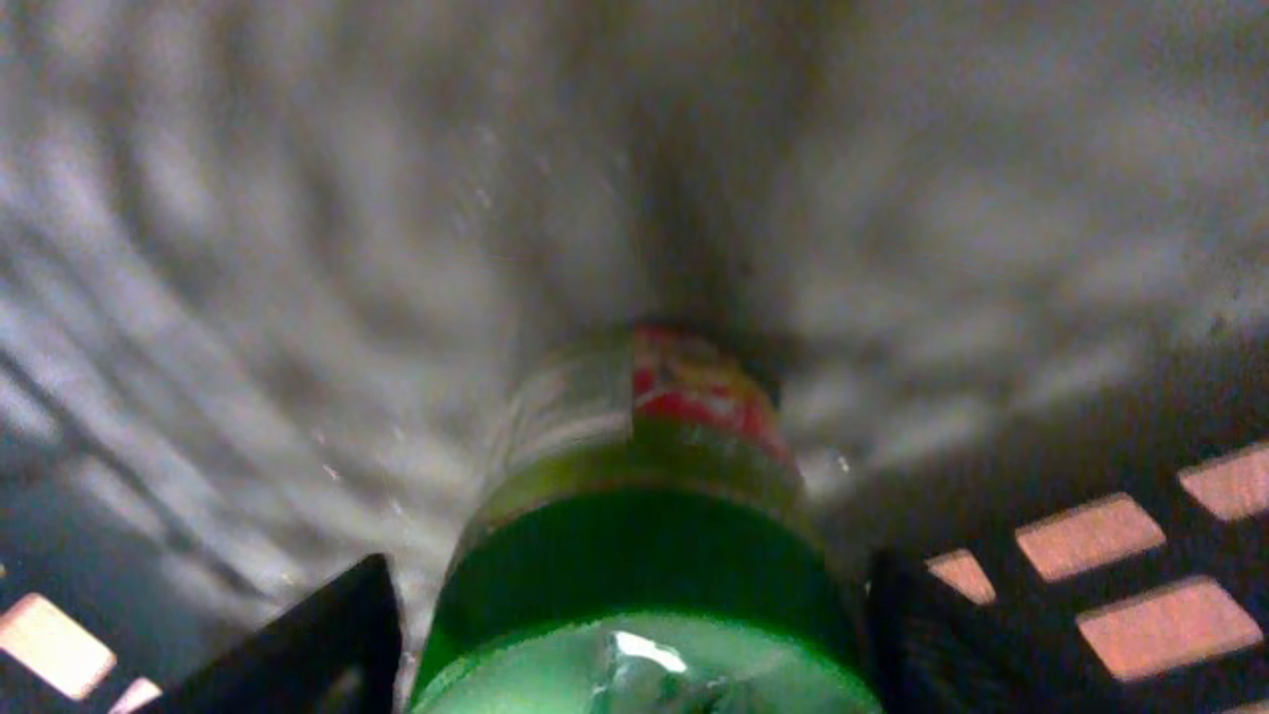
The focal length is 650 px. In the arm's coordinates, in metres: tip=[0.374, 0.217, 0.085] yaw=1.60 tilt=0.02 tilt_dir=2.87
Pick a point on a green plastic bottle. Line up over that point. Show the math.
Green plastic bottle: at (641, 595)
Spot straight below the gripper: (630, 586)
Offset right in the image ≈ 0.001 m
Offset up in the image ≈ 0.017 m
Image right, in the arm's axes = (cos(yaw), sin(yaw)) = (cos(1.60), sin(1.60)) = (-0.029, 1.000)
Image up, in the arm's axes = (-sin(yaw), cos(yaw)) = (-1.000, -0.029)
Move = offset right * image right + offset up * image up = 0.001 * (-0.029, 1.000) + 0.017 * (-1.000, -0.029) = (-0.017, 0.001) m
Target = tip + move = (0.374, 0.217) + (-0.017, 0.001) = (0.357, 0.218) m
Length of the move = sqrt((-0.017)^2 + 0.001^2) = 0.017 m
Lined up to begin with (within 0.02 m)? 0.017 < 0.02, so yes
